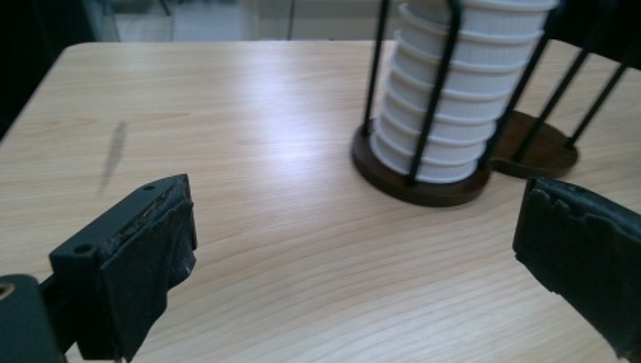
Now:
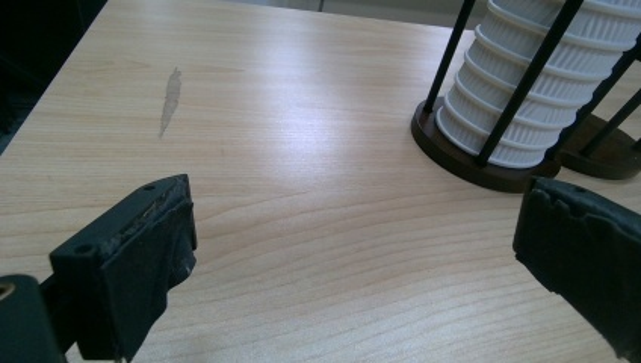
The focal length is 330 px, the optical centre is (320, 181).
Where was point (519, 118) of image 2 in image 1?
[435, 139]
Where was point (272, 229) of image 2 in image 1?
[203, 275]
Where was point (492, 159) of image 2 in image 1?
[421, 177]
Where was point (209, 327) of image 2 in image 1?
out of view
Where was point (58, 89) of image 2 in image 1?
[2, 157]
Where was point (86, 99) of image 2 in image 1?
[31, 163]
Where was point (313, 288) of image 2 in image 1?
[237, 330]
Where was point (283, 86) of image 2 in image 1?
[227, 125]
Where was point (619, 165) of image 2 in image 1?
[551, 166]
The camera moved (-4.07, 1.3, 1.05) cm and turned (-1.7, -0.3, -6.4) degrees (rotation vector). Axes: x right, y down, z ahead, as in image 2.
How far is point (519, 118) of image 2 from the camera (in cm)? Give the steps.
Same point in image 1: (435, 139)
Lens distortion: small
Without the rotation = (435, 139) rotated by (1.7, 0.3, 6.4) degrees = (442, 142)
Shift in x = 442 − 519 = -77 px
Pixels from centre = 442 − 320 = 122 px
Depth = (focal length × move right − pixels from centre × move ahead) ÷ shift = (330 × (-4.07) − 122 × 1.05) ÷ (-77) = (-1343.1 − 128.1) ÷ (-77) = -1471.2 ÷ (-77) = 19.1 cm
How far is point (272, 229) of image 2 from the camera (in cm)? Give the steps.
Same point in image 1: (203, 275)
Lens distortion: small
Without the rotation = (203, 275) rotated by (1.7, 0.3, 6.4) degrees = (197, 251)
Shift in x = 197 − 272 = -75 px
Pixels from centre = 197 − 320 = -123 px
Depth = (focal length × move right − pixels from centre × move ahead) ÷ shift = (330 × (-4.07) − (-123) × 1.05) ÷ (-75) = (-1343.1 − (-129.15)) ÷ (-75) = -1213.95 ÷ (-75) = 16.2 cm
